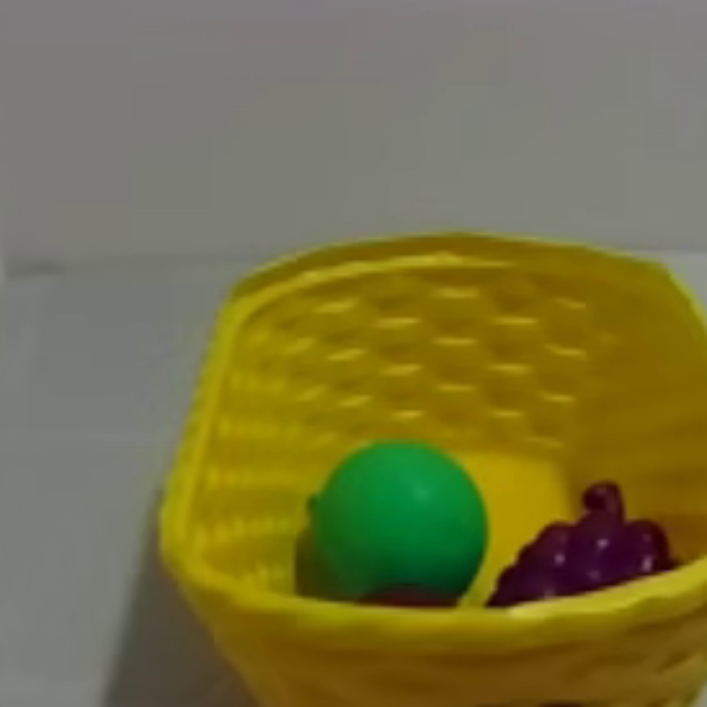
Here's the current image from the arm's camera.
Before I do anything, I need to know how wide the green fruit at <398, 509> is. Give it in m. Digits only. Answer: 0.065
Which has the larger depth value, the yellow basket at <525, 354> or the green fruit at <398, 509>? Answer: yellow basket
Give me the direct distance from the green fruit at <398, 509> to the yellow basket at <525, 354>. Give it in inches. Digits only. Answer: 4.7
